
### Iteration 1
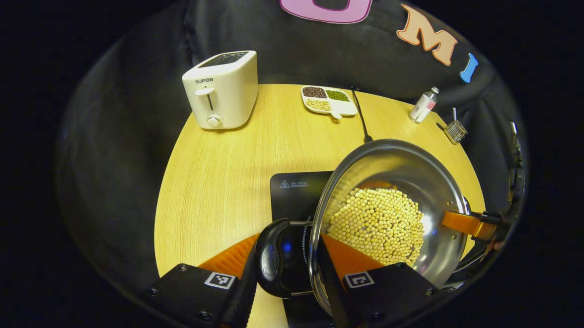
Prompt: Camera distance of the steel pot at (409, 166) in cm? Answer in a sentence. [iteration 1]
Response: That's 9 cm.


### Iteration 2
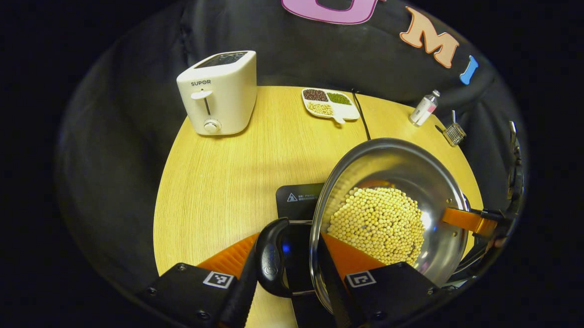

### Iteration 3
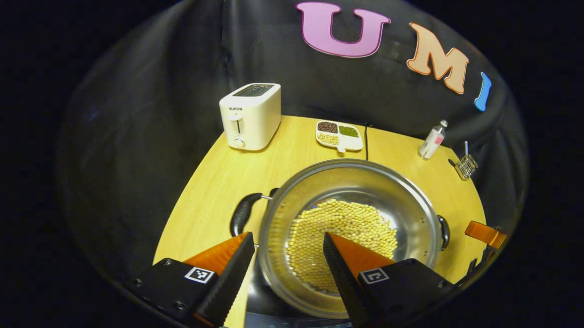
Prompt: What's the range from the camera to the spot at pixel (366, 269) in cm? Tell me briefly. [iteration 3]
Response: 7 cm or so.

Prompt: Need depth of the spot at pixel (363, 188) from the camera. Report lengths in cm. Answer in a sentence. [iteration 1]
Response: Its depth is about 10 cm.

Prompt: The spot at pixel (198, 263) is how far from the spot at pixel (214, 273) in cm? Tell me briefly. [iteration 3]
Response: About 2 cm, straight-line.

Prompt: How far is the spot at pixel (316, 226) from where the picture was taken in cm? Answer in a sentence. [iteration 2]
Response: It's roughly 6 cm from the lens.

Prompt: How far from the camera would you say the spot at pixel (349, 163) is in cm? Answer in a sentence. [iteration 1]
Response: It's about 8 cm away.

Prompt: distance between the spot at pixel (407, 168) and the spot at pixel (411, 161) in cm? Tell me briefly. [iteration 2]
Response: roughly 1 cm

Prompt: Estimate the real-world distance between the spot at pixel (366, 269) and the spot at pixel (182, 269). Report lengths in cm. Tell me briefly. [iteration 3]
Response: Looks like 11 cm.

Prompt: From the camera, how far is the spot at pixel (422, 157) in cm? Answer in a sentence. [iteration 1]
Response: It's about 8 cm away.

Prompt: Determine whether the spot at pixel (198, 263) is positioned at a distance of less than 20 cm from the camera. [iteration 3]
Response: Yes.

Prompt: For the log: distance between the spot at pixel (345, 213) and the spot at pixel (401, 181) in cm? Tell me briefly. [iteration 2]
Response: Close to 5 cm.

